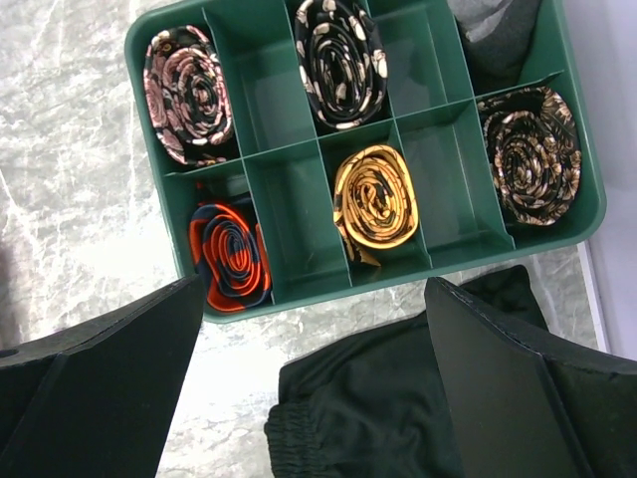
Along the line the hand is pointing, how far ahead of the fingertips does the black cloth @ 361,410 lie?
0.018 meters.

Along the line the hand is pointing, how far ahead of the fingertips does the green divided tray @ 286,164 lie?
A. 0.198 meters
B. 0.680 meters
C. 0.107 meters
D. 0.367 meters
A

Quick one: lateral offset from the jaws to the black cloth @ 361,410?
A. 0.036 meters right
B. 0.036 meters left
A

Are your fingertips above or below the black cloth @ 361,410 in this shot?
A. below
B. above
B

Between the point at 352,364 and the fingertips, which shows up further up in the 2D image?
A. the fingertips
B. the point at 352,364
A

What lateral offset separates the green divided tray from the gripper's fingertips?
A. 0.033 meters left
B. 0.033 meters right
A

